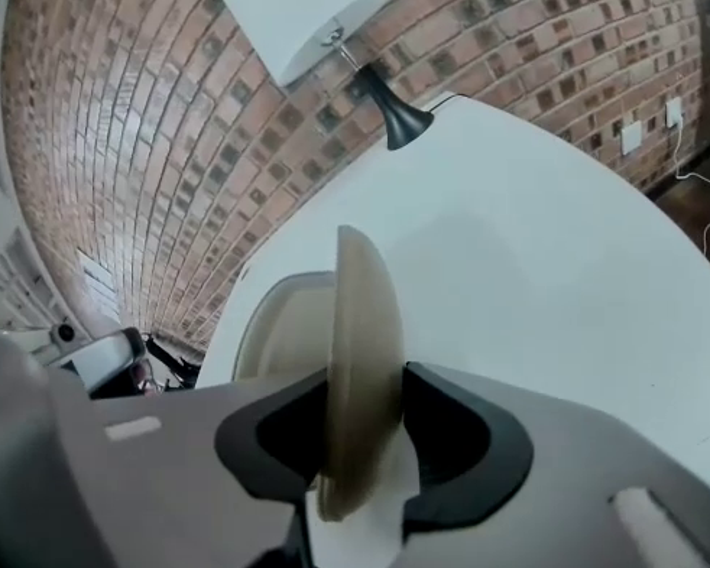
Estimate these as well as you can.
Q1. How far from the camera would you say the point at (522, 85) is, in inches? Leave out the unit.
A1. 10.5

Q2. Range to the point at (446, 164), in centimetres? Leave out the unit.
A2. 20.7

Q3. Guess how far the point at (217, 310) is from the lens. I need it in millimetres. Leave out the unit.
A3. 1096

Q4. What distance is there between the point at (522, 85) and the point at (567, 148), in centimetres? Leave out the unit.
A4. 39.4

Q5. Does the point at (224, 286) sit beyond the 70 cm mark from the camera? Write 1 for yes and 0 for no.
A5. 1

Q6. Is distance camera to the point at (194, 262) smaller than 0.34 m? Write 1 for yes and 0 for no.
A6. 0

